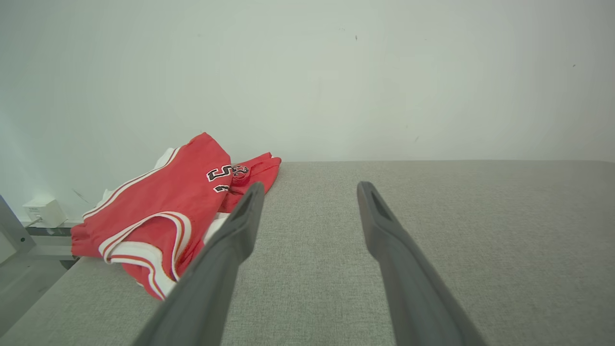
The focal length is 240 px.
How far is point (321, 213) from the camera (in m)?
0.320
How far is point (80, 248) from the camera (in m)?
0.278
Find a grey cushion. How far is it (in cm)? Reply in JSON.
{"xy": [507, 220], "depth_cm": 29.5}
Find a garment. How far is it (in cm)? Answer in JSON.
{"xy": [146, 228], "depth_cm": 24.9}
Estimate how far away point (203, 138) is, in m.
0.401
